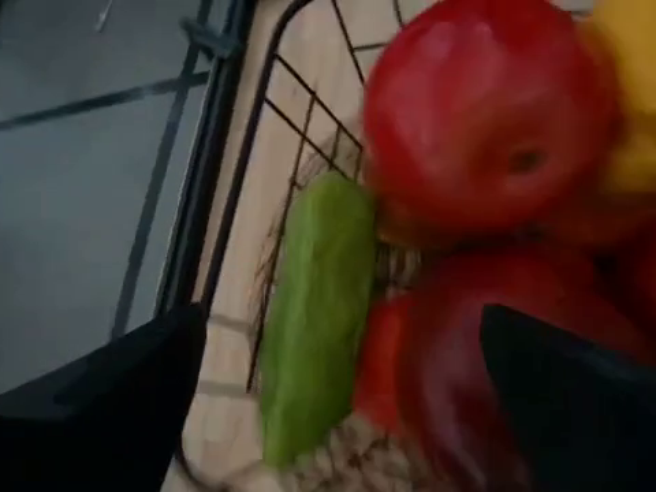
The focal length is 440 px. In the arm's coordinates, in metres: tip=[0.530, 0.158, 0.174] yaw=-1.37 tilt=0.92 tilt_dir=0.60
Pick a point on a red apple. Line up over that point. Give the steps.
Red apple: pixel (488, 111)
Going straight down, the gripper lands at: (395, 356)
Offset right in the picture: about 0.040 m
Offset up in the picture: about 0.053 m
Picture right, in the arm's axes = (cos(yaw), sin(yaw)) = (cos(-1.37), sin(-1.37)) = (0.199, -0.980)
Picture up, in the arm's axes = (-sin(yaw), cos(yaw)) = (0.980, 0.199)
Move = offset right * picture right + offset up * picture up = 0.040 * (0.199, -0.980) + 0.053 * (0.980, 0.199) = (0.060, -0.029) m
New position = tip + move = (0.530, 0.158) + (0.060, -0.029) = (0.590, 0.129) m
Length of the move = sqrt(0.060^2 + (-0.029)^2) = 0.067 m
Already lined up (within 0.02 m)? 0.067 >= 0.02, so no
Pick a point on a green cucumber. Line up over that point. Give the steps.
Green cucumber: pixel (316, 315)
Going straight down, the gripper lands at: (395, 356)
Offset right in the picture: about -0.023 m
Offset up in the picture: about 0.015 m
Picture right, in the arm's axes = (cos(yaw), sin(yaw)) = (cos(-1.37), sin(-1.37)) = (0.199, -0.980)
Picture up, in the arm's axes = (-sin(yaw), cos(yaw)) = (0.980, 0.199)
Move = offset right * picture right + offset up * picture up = -0.023 * (0.199, -0.980) + 0.015 * (0.980, 0.199) = (0.010, 0.026) m
New position = tip + move = (0.530, 0.158) + (0.010, 0.026) = (0.540, 0.184) m
Length of the move = sqrt(0.010^2 + 0.026^2) = 0.028 m
Already lined up (within 0.02 m)? 0.028 >= 0.02, so no
